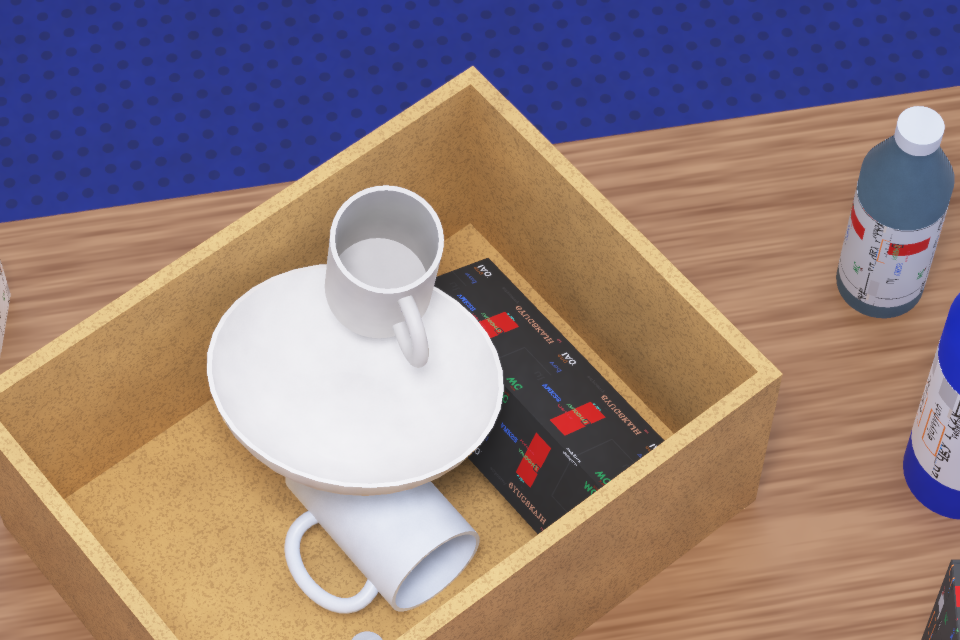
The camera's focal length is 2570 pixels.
1. Please verify whether the lens is less than 6 m from the surface at (468, 11).
yep
2. How much is the distance from the bowl at (350, 389) to the surface at (42, 176) in m? No need to be exact. Digits only.
1.1
3. So which is further, the surface at (180, 191) or the bowl at (350, 389)?
surface at (180, 191)
4. I'd like the distance from the camera to the mug at (385, 544). Answer in m. No need to be exact. Digits only.
1.6
5. what is distance of the bottle at (896, 218) to the camera
Answer in m. No need to be exact. Digits only.
1.7
